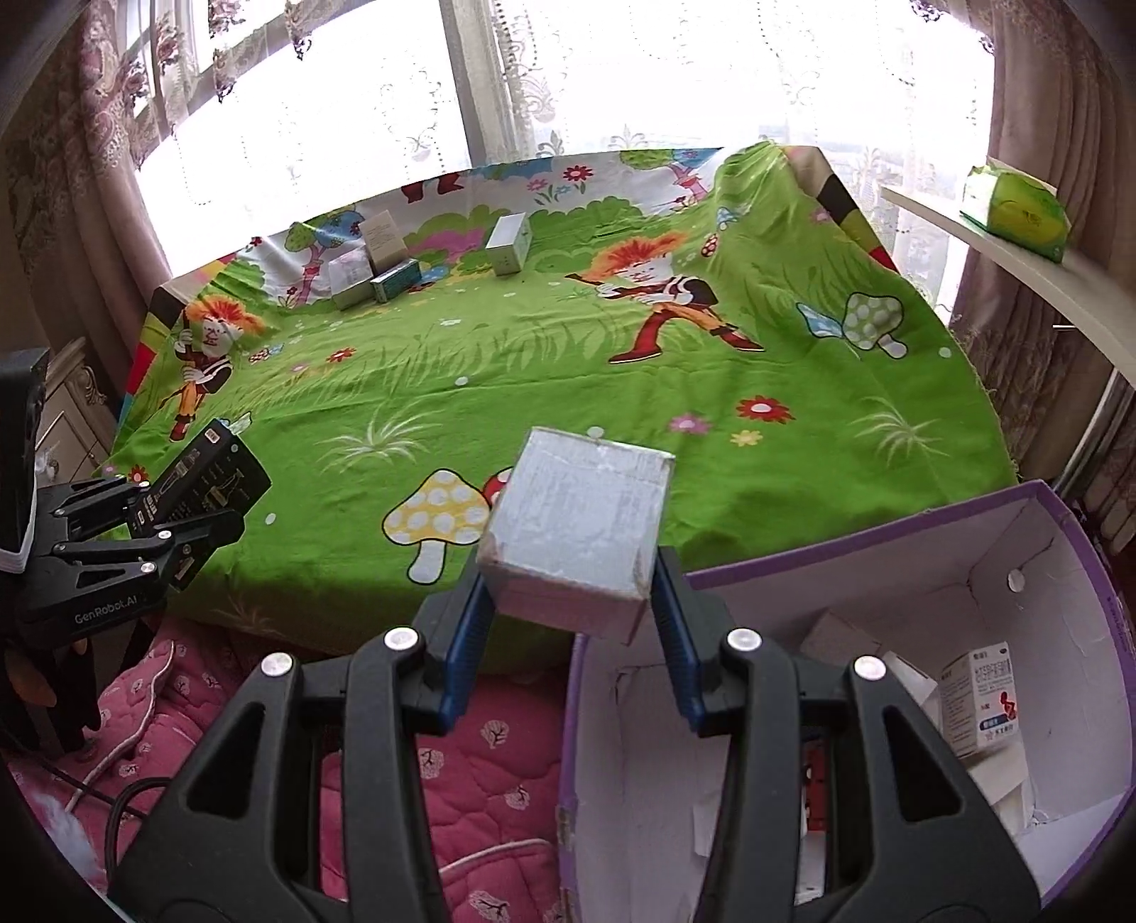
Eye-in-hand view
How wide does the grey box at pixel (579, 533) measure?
0.038 m, roughly.

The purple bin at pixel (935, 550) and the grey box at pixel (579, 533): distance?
It comes to 0.232 m.

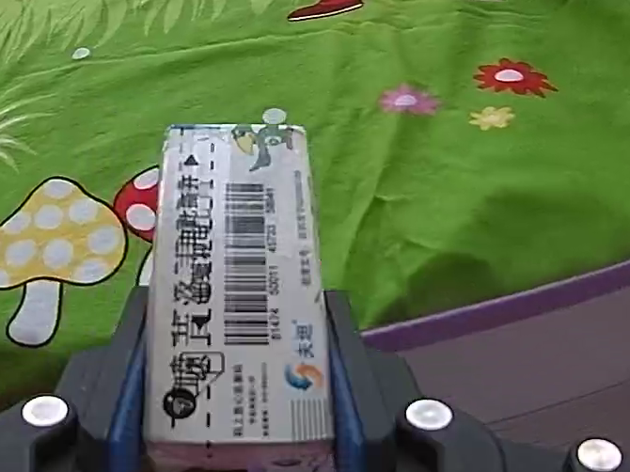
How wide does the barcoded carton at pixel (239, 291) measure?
0.033 m, roughly.

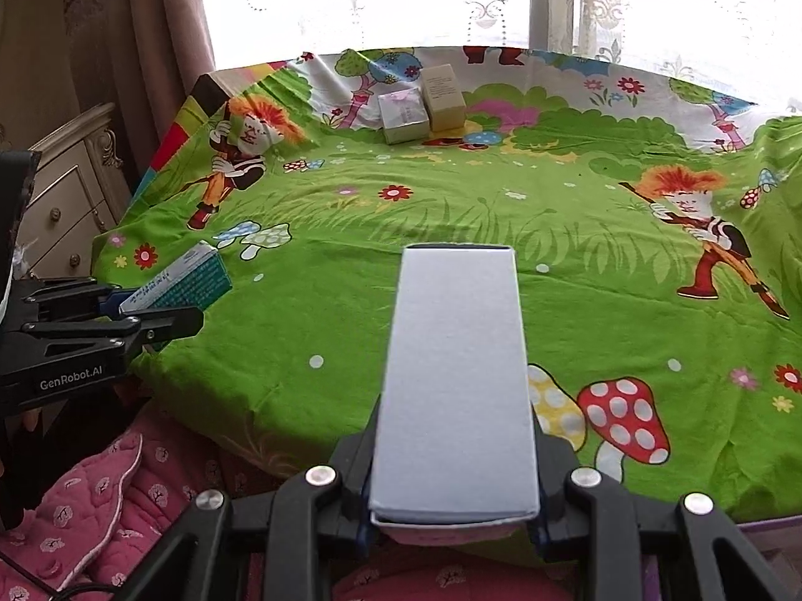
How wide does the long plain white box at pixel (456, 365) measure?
0.035 m, roughly.

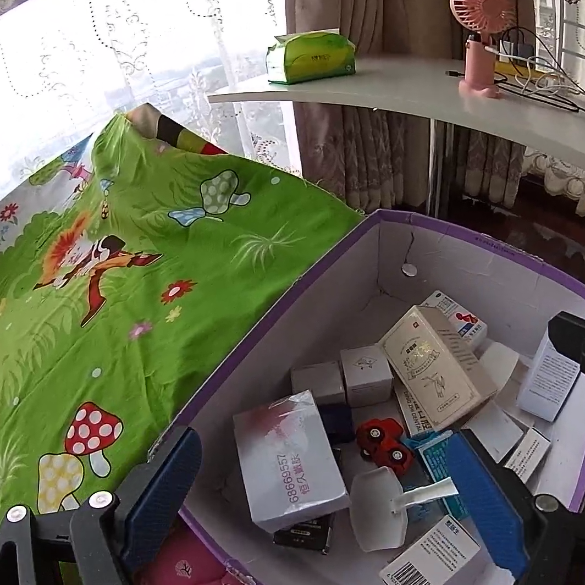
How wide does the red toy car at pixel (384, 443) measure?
0.034 m, roughly.

